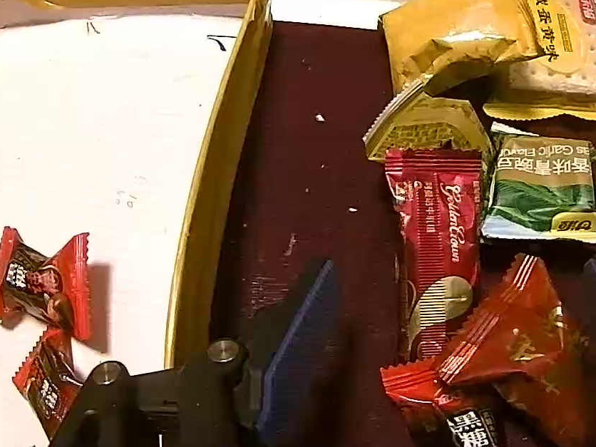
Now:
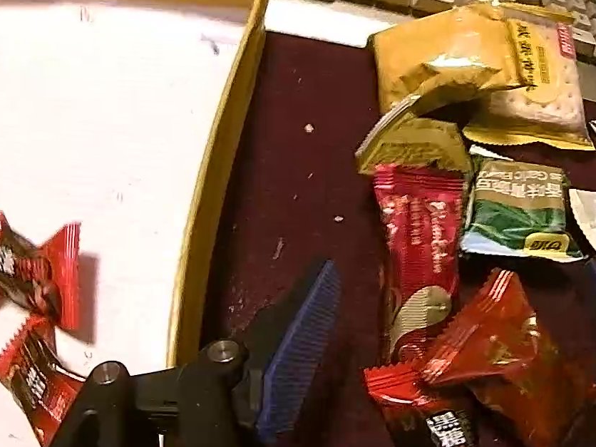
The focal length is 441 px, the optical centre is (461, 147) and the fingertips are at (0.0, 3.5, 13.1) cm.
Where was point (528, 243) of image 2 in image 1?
[555, 224]
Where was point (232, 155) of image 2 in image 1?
[237, 151]
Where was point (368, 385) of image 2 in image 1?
[385, 385]
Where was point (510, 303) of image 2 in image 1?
[536, 290]
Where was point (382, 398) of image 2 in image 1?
[400, 399]
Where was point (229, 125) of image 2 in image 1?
[230, 122]
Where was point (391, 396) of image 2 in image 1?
[410, 396]
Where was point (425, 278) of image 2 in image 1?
[442, 268]
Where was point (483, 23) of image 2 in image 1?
out of view
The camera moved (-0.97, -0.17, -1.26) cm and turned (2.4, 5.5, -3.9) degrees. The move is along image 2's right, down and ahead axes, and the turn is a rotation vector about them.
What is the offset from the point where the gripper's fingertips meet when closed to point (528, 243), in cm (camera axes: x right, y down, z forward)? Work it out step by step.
Match in image 1: (555, 224)
Lens distortion: small
Without the rotation = (555, 224) rotated by (-2.4, -5.5, 3.9) degrees = (506, 247)
Disparity in x = 506 - 528 = -22 px
Pixels from centre = 506 - 461 = 45 px
Depth = (focal length · move right - pixels from centre · move ahead) / disparity = (441 · (-0.97) - 45 · (-1.26)) / (-22) = (-427.77 - (-56.7)) / (-22) = -371.07 / (-22) = 16.9 cm
Right of the camera = (x - centre x) · depth / focal length = (528 - 461) · 16.9 / 441 = 2.6 cm
Down from the camera = (y - centre y) · depth / focal length = (243 - 147) · 16.9 / 441 = 3.7 cm
From the fingertips = (right, down, depth) - fingertips = (2.6, 3.7, 16.9) - (0.0, 3.5, 13.1) = (2.6, 0.2, 3.8) cm
Would closing now pinch that exact spot? no
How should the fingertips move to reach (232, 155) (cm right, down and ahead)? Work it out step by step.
Match in image 1: (237, 151)
Lens distortion: significant, but it mostly cancels in the depth
Without the rotation = (237, 151) rotated by (-2.4, -5.5, 3.9) degrees = (180, 153)
Disparity in x = 180 - 232 = -52 px
Pixels from centre = 180 - 461 = -281 px
Depth = (focal length · move right - pixels from centre · move ahead) / disparity = (441 · (-0.97) - (-281) · (-1.26)) / (-52) = (-427.77 - 354.06) / (-52) = -781.83 / (-52) = 15.0 cm
Right of the camera ≈ -8.7 cm
Down from the camera ≈ 0.3 cm
From the fingertips = (right, down, depth) - fingertips = (-8.7, 0.3, 15.0) - (0.0, 3.5, 13.1) = (-8.7, -3.2, 1.9) cm
Would closing now pinch that exact spot? no
